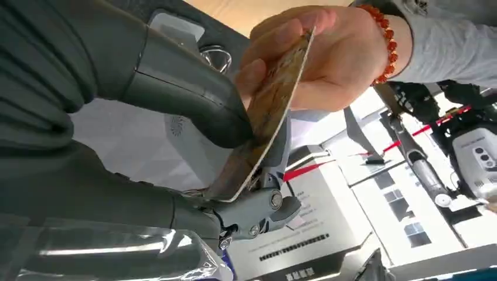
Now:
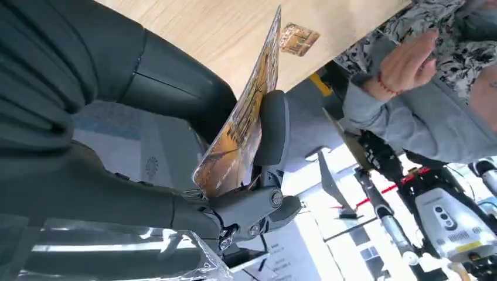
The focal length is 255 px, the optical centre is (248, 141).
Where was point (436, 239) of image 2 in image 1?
[473, 181]
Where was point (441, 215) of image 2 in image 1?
[482, 156]
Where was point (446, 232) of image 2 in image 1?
[486, 173]
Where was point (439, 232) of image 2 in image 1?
[477, 174]
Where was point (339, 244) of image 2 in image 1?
[363, 189]
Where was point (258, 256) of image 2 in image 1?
hidden
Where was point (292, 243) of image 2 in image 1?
[317, 190]
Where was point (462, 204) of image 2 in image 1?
out of view
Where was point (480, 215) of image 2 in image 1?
out of view
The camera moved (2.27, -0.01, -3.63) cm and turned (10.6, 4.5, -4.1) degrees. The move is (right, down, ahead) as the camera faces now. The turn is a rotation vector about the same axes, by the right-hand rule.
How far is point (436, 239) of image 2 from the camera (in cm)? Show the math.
Match in image 1: (473, 181)
Lens distortion: small
Corrected for the turn = (473, 181) rotated by (-10.6, -4.5, 4.1) degrees = (445, 243)
Disparity in x = 445 - 436 = 9 px, too small to triangulate
Depth ~ 139.0 cm
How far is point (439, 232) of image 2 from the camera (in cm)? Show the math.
Match in image 1: (477, 174)
Lens distortion: small
Corrected for the turn = (477, 174) rotated by (-10.6, -4.5, 4.1) degrees = (448, 236)
Disparity in x = 448 - 439 = 9 px, too small to triangulate
Depth ~ 138.1 cm
